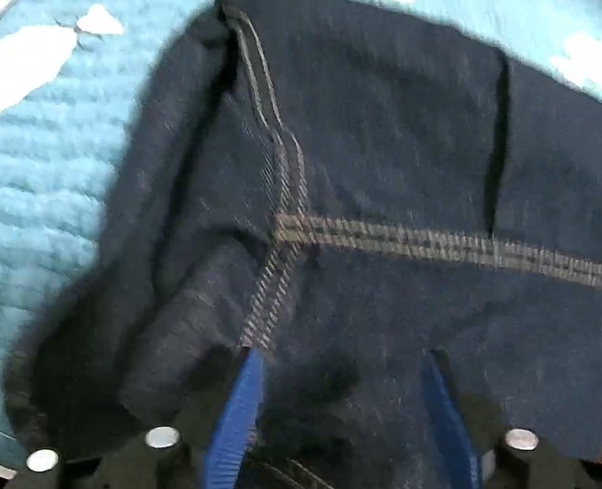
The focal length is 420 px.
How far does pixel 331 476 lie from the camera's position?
0.12 metres

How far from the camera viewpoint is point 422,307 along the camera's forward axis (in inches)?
5.73

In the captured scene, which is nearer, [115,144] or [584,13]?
[115,144]

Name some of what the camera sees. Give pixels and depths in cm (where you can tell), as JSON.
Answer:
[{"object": "dark navy denim garment", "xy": [409, 155]}, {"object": "turquoise bed cover", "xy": [36, 190], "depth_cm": 17.2}]

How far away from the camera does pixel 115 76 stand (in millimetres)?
209

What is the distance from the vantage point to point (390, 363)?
13.8 cm

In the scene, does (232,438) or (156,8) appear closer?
(232,438)

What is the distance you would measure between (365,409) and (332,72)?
0.426 feet

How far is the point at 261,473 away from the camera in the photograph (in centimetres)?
12.4

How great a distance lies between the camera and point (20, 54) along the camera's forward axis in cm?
20.8

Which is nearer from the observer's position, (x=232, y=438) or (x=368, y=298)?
(x=232, y=438)

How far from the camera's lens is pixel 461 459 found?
0.229 feet

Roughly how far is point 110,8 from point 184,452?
0.28 m

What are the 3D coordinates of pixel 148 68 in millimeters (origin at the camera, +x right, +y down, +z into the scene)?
(-89, -100, 214)

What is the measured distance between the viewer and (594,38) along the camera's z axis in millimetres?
364

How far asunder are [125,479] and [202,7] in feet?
0.90

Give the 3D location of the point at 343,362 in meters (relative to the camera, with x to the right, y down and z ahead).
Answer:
(0.014, 0.040, 0.137)

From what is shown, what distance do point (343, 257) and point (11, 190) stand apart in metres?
0.16
